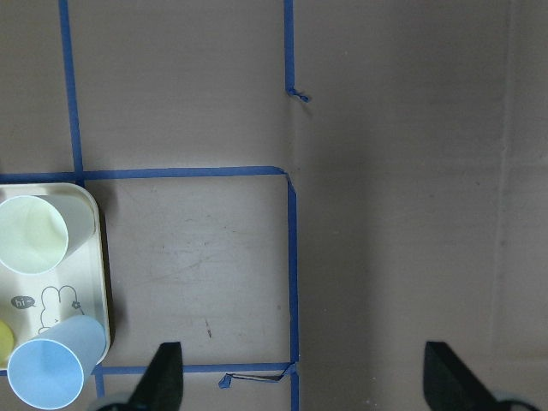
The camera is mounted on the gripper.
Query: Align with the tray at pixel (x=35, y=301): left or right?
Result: left
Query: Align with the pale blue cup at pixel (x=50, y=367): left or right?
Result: left
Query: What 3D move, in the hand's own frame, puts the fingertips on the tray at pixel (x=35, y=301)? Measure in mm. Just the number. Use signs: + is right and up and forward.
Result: -303, -91, 303
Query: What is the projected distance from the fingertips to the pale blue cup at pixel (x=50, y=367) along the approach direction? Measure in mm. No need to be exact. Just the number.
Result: 265
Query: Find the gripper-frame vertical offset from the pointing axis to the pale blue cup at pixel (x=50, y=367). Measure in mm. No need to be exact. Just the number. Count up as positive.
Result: -153
